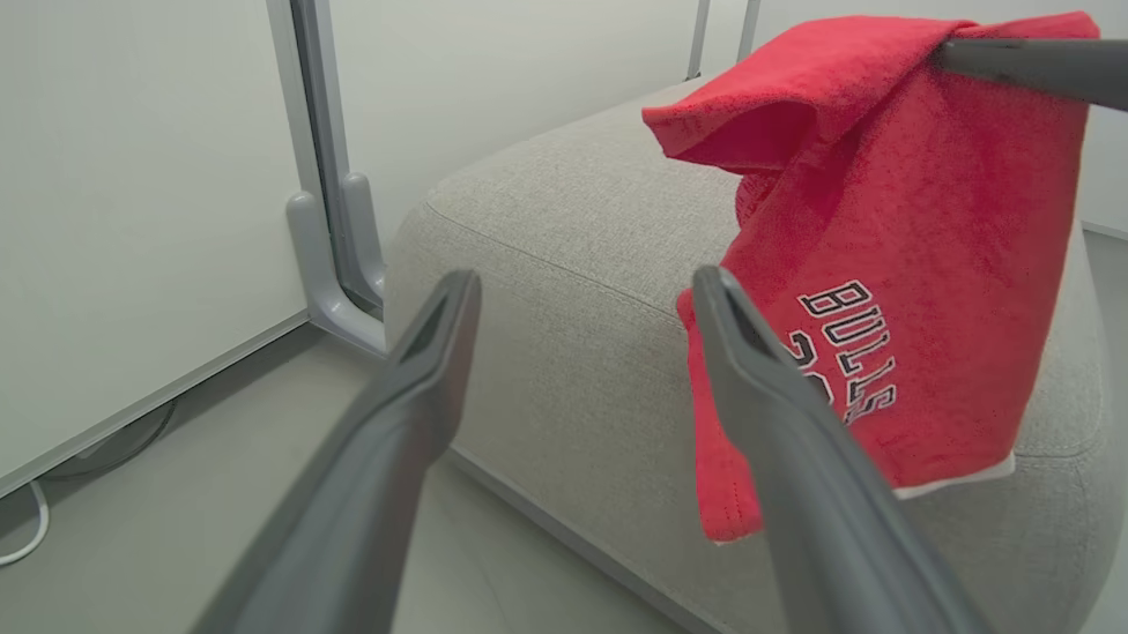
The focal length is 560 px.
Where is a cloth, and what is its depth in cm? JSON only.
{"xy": [904, 161], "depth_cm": 21.5}
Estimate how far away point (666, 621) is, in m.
0.505
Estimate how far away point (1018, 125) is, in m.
0.197
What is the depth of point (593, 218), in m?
0.431
